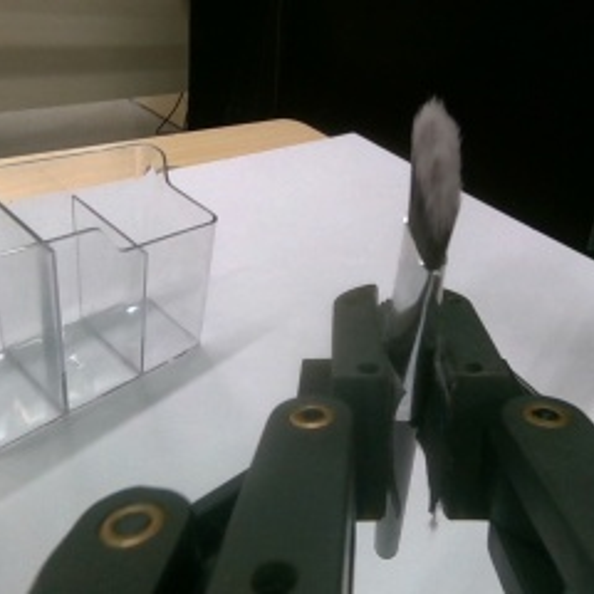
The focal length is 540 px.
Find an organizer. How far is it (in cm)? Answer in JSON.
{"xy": [38, 258], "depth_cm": 19.5}
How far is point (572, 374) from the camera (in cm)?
38.0
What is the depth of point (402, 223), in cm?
50.1
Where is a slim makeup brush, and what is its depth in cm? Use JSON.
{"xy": [431, 186], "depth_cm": 7.6}
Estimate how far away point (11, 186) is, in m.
0.233
